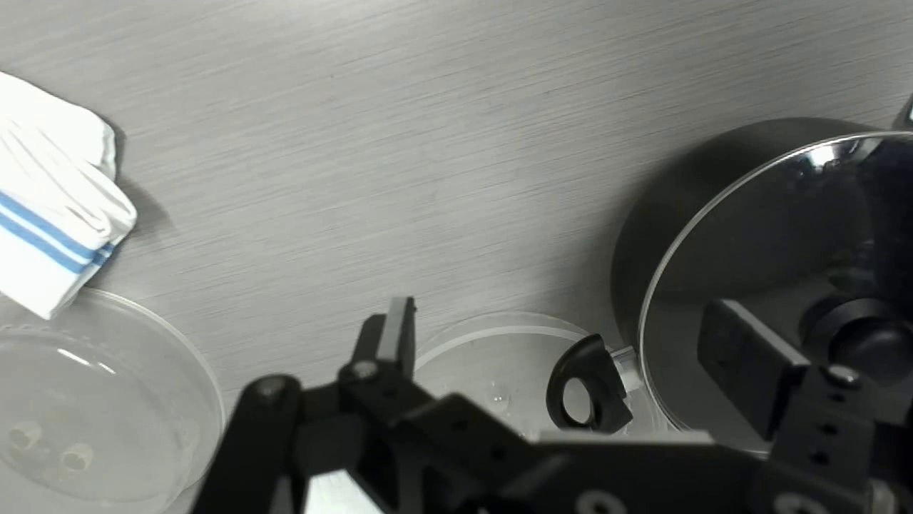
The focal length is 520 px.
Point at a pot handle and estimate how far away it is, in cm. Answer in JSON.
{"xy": [585, 365], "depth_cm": 36.5}
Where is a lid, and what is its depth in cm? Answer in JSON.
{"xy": [794, 247], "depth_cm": 33.1}
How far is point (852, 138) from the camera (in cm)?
30.6
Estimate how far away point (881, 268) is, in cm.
33.2
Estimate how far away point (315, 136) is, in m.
0.41
